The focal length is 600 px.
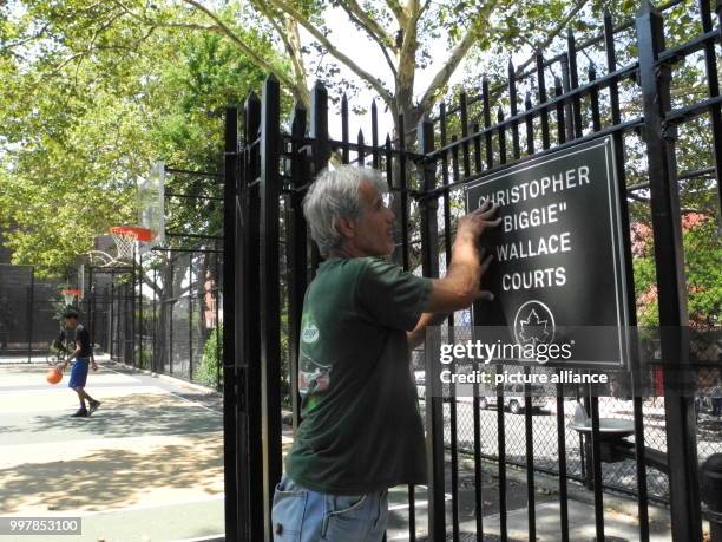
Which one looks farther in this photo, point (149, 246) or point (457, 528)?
point (149, 246)

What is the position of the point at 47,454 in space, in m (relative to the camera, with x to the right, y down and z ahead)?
(-4.22, 2.47, 8.12)

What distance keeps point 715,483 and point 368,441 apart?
1.33 m

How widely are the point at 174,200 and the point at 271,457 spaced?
1973cm

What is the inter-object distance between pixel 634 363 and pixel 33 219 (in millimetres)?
31886

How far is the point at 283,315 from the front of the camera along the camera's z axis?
1345 centimetres

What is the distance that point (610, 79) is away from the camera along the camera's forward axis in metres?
2.19

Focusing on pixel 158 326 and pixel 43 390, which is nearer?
pixel 43 390

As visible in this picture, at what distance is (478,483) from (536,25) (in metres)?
9.61

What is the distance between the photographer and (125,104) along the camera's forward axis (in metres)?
25.3

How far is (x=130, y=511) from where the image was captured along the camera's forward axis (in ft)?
18.4

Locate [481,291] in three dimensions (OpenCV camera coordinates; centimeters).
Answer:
(52, 9, 259)

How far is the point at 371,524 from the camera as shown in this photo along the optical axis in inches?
79.4

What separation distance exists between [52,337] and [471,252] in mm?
40196

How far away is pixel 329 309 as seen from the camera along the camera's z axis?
2.04 metres

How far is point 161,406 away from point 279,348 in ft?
35.8

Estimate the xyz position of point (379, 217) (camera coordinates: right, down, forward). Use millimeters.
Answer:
(67, -194, 2195)

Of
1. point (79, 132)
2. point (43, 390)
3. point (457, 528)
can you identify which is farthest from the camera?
point (79, 132)

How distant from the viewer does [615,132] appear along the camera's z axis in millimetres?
2115

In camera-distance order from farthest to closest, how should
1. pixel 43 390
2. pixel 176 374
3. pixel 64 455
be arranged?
pixel 176 374 > pixel 43 390 > pixel 64 455

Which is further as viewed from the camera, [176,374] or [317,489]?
[176,374]

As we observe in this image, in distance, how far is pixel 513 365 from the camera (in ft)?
8.44

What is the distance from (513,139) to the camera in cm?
265
